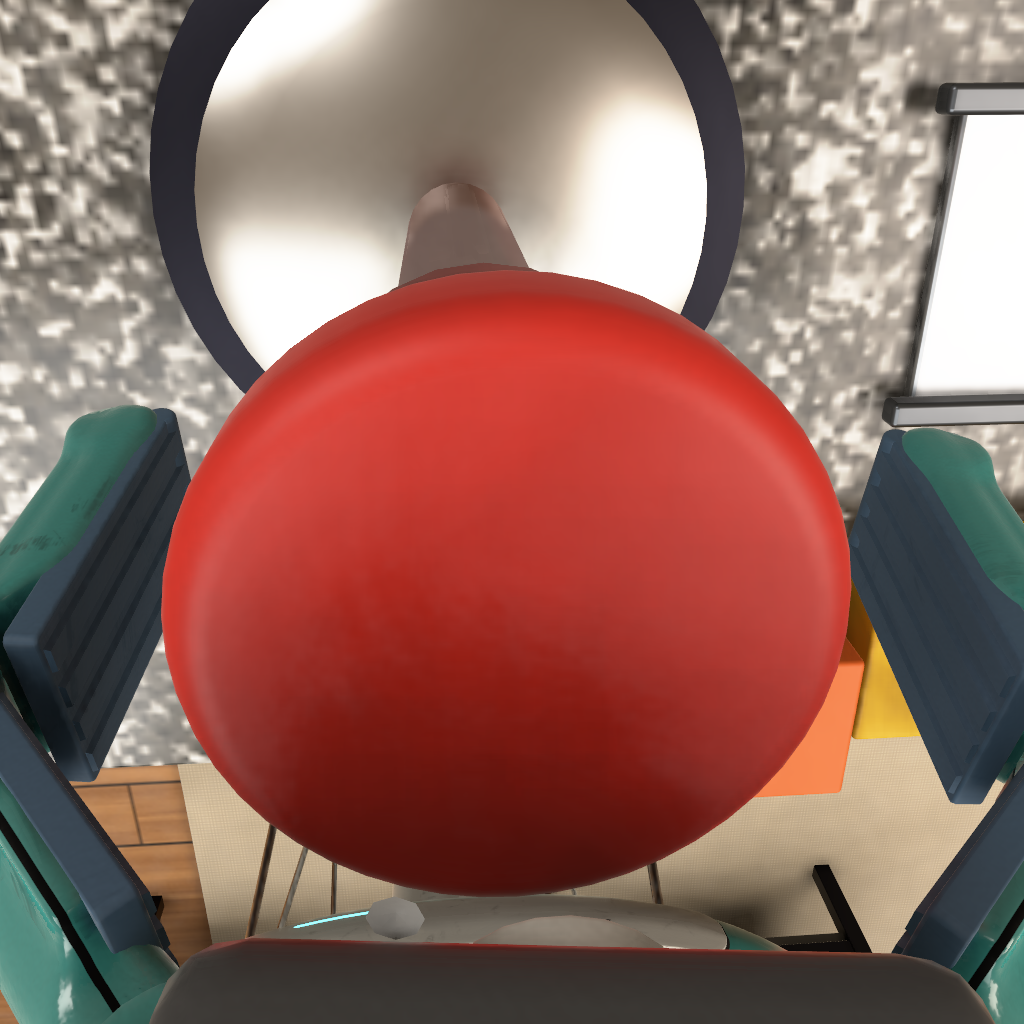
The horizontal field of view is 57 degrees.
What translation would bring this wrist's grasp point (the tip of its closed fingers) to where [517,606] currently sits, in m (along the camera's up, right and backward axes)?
(-0.011, -0.002, 0.070)

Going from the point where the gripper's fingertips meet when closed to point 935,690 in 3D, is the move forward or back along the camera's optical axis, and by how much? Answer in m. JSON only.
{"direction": "back", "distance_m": 0.024}

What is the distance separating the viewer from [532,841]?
0.08 metres

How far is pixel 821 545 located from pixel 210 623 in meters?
0.04

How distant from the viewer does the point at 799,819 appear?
1.64 meters

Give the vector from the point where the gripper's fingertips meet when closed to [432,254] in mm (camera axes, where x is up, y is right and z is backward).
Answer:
(38, -15, -18)

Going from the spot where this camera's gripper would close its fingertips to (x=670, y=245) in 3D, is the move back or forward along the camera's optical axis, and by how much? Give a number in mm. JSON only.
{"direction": "forward", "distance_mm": 133}

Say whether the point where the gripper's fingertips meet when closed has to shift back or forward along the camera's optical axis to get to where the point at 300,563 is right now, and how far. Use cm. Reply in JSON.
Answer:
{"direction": "back", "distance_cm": 7.3}

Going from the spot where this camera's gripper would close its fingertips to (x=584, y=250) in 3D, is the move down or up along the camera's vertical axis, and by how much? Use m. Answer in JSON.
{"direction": "up", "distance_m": 0.070}

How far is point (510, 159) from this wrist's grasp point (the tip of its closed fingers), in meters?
0.15

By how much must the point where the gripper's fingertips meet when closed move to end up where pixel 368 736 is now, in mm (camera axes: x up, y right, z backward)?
(-21, -13, 66)

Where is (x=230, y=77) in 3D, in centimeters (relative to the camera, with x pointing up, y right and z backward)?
(11.4, -7.4, -24.5)

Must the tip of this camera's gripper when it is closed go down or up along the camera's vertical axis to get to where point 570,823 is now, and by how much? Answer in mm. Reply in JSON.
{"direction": "down", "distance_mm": 29}

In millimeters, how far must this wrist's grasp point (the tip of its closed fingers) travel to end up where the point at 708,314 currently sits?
190

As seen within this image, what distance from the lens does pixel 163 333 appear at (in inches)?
12.24

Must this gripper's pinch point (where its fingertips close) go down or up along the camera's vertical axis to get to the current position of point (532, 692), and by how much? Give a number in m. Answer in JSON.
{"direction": "down", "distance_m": 0.017}

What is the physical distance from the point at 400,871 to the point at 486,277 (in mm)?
47

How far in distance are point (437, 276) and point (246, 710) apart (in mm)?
51

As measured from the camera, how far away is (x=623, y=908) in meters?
0.51

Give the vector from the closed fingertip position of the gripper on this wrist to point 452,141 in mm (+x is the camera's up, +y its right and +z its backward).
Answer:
(95, -18, -114)
